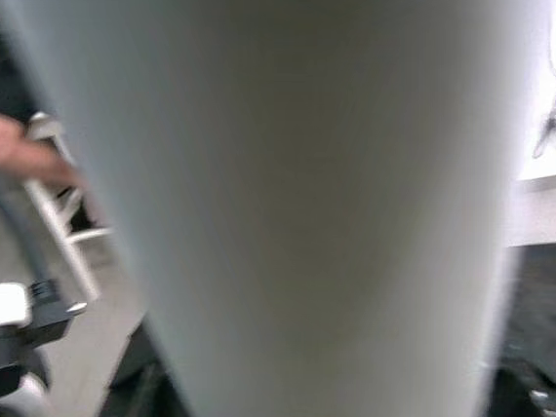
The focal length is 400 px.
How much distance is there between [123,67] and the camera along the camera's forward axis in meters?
0.044

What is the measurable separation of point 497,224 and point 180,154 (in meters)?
0.045

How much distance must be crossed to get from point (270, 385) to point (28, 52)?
60 millimetres

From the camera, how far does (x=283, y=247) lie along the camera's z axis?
4.9cm

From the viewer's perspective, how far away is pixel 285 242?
0.160 ft

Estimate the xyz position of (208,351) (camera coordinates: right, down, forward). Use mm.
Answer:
(-12, 24, 66)

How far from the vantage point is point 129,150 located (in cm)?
4.9

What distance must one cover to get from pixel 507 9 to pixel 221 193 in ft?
0.121

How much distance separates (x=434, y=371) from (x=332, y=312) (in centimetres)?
2.8

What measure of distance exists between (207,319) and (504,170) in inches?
1.85

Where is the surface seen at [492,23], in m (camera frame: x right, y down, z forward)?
(0.022, -0.019, 0.040)

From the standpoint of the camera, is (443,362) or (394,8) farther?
(443,362)

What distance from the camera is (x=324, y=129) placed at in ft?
0.138

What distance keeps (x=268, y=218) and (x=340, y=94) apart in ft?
0.055

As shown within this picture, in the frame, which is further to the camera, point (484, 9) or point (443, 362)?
point (443, 362)

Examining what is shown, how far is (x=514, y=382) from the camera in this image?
0.067m

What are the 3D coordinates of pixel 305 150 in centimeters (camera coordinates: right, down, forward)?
(0.3, -0.6, 4.3)

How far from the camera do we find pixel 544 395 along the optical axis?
0.202ft

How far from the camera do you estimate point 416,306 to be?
5.7cm

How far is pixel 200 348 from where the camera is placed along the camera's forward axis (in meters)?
0.066
